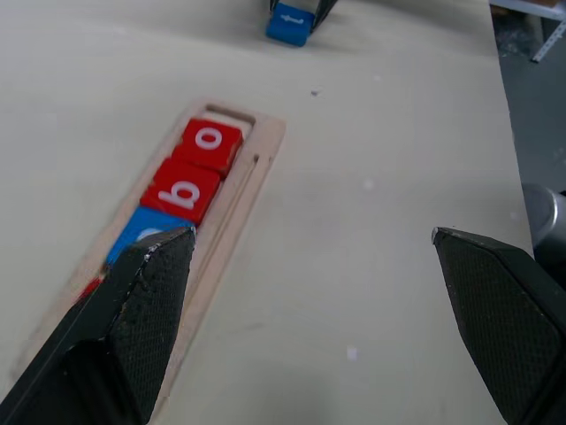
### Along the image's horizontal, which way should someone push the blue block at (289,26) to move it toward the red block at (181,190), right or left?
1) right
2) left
2

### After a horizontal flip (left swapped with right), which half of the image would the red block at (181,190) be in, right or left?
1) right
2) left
1

